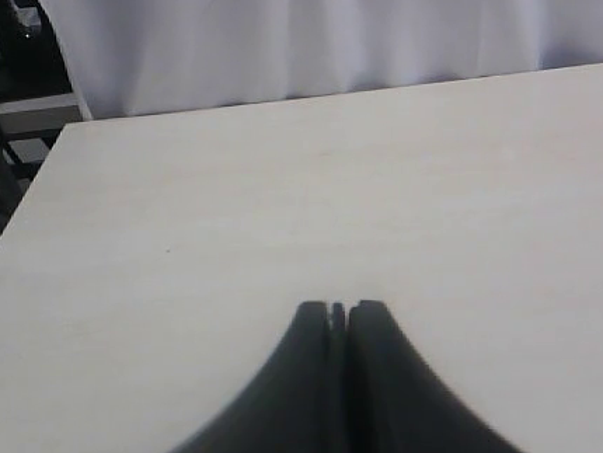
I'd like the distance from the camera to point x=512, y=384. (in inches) The camera is 14.1 inches from point x=512, y=384.
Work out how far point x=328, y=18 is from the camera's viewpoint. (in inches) Its depth is about 25.0 inches.
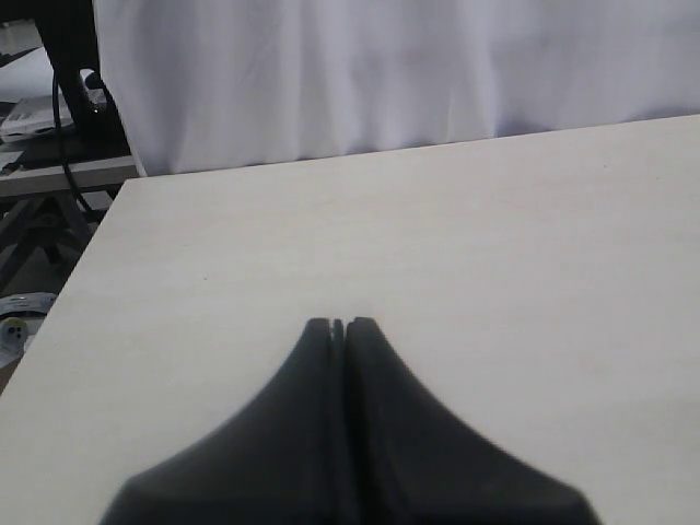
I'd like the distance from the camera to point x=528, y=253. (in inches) The camera is 18.9 inches from point x=528, y=253.
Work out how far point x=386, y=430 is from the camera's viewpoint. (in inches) Its depth is about 2.8 inches.
